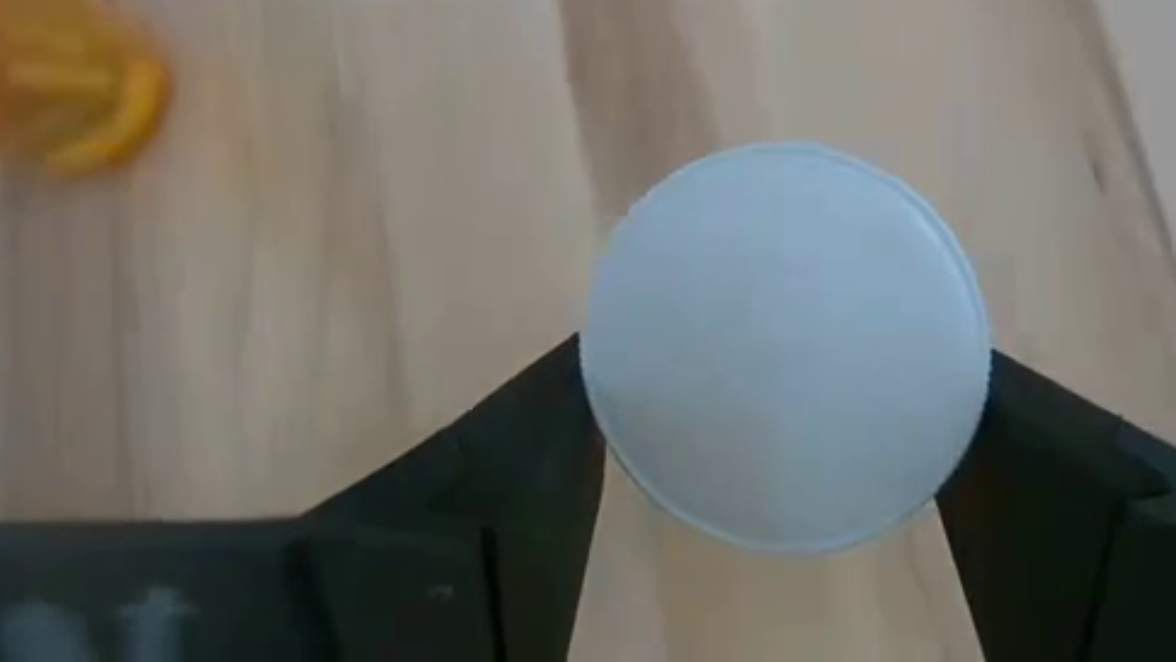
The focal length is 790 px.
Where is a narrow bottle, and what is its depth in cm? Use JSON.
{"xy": [27, 69], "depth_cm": 13.5}
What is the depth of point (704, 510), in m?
0.084
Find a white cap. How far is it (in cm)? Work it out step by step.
Location: (789, 333)
Edges: (604, 256), (969, 438)
Apparent size = √((969 − 604)² + (438 − 256)²) = 408 px
True size ≈ 4.4 cm
Distance = focal length × true size / apparent size = 790 × 4.4 / 408 = 8.5 cm
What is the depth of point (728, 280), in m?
0.086
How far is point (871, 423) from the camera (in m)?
0.083
